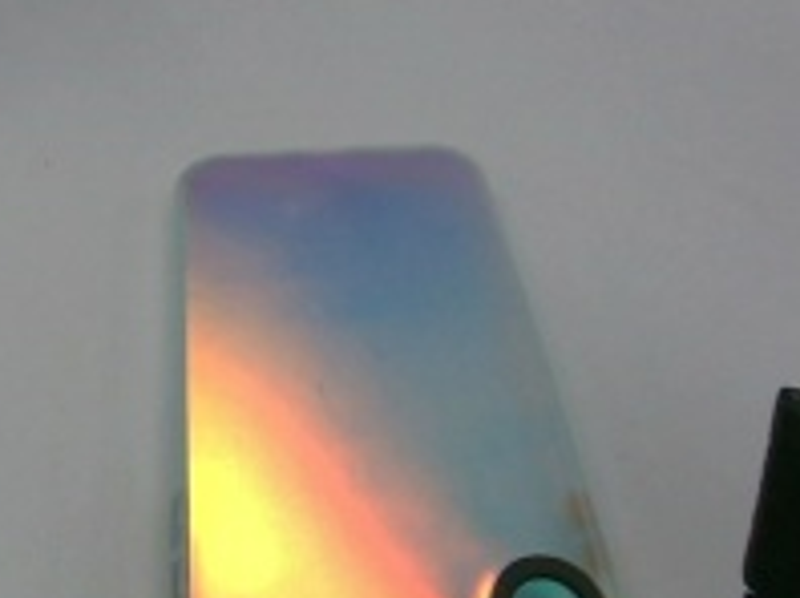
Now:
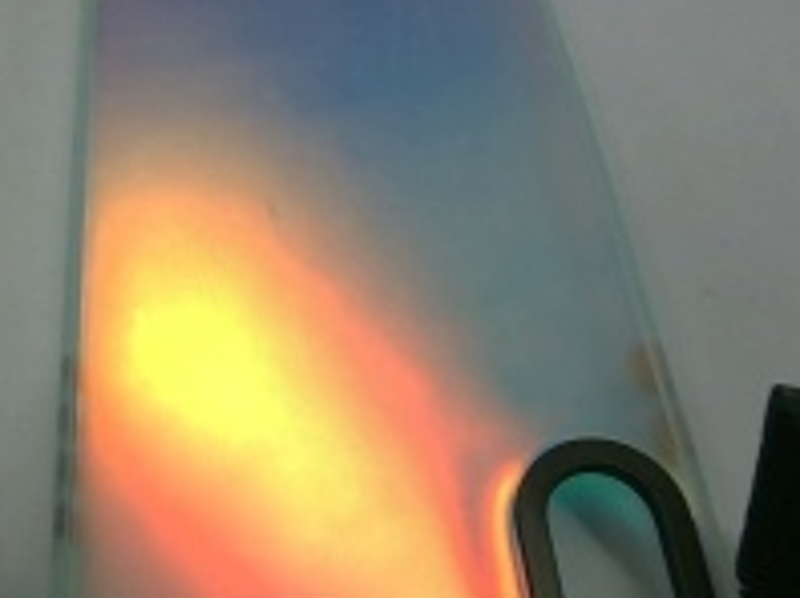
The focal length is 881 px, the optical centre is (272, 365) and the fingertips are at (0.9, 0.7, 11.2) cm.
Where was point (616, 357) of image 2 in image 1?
[557, 500]
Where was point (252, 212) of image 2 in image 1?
[305, 389]
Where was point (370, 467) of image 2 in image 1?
[393, 570]
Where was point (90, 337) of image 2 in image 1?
[194, 477]
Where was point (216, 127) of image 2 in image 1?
[275, 326]
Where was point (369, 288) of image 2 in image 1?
[384, 446]
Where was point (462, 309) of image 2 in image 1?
[450, 462]
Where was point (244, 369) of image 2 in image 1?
[297, 503]
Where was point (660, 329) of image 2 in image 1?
[588, 482]
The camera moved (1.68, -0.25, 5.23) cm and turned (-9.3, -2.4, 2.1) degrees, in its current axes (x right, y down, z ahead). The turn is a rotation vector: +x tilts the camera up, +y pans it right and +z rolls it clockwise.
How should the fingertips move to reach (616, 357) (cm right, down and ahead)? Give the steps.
In image 1: (557, 500)
Lens distortion: small
With the camera's turn undone = (557, 500) rotated by (9.3, 2.4, -2.1) degrees = (597, 346)
Shift in x = 597 - 616 = -19 px
Pixels from centre = 597 - 272 = 325 px
Depth = (focal length · move right - pixels from centre · move ahead) / shift = (881 · 1.68 - 325 · 5.23) / (-19) = (1480.08 - 1699.75) / (-19) = -219.67 / (-19) = 11.6 cm
Right of the camera = (x - centre x) · depth / focal length = (616 - 272) · 11.6 / 881 = 4.5 cm
Down from the camera = (y - centre y) · depth / focal length = (357 - 365) · 11.6 / 881 = -0.1 cm
From the fingertips = (right, down, depth) - fingertips = (4.5, -0.1, 11.6) - (0.9, 0.7, 11.2) = (3.6, -0.8, 0.4) cm
Between the fingers? maybe
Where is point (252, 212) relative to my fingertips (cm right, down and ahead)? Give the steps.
In image 1: (305, 389)
Lens distortion: small
With the camera's turn undone = (305, 389) rotated by (9.3, 2.4, -2.1) degrees = (341, 243)
Shift in x = 341 - 252 = 89 px
Pixels from centre = 341 - 272 = 69 px
Depth = (focal length · move right - pixels from centre · move ahead) / shift = (881 · 1.68 - 69 · 5.23) / 89 = (1480.08 - 360.87) / 89 = 1119.21 / 89 = 12.6 cm
Right of the camera = (x - centre x) · depth / focal length = (252 - 272) · 12.6 / 881 = -0.3 cm
Down from the camera = (y - centre y) · depth / focal length = (212 - 365) · 12.6 / 881 = -2.2 cm
From the fingertips = (right, down, depth) - fingertips = (-0.3, -2.2, 12.6) - (0.9, 0.7, 11.2) = (-1.2, -2.9, 1.4) cm
Between the fingers? no
